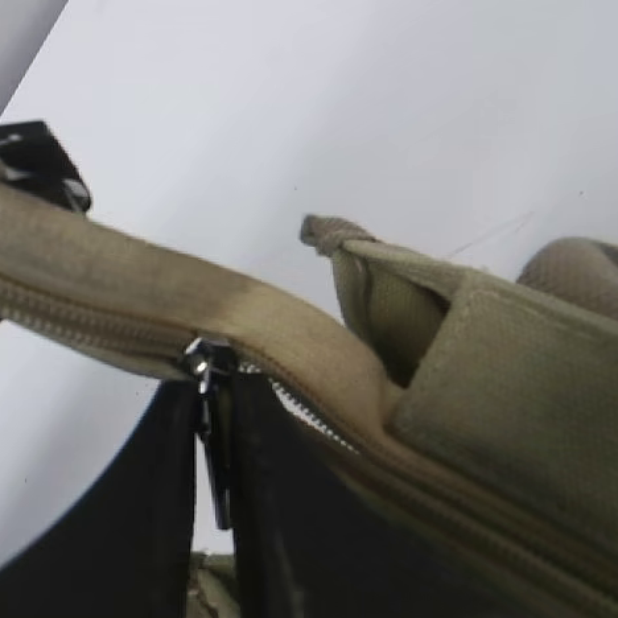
- Could you work out how far sideways the hand has to go to line up with the slider at <200, 361>? Don't use digits.
- left: three millimetres
- The zipper strip at <62, 283> is to the right of the end effector, true?
- nope
- In the tool frame, what's the up-or-down component of the offset to the slider at <200, 361> from the tool axis? Don't use digits.
- up: sixteen millimetres
- Looking at the wrist feed, should the fingers be moved up or down to point at the zipper strip at <62, 283>?
- up
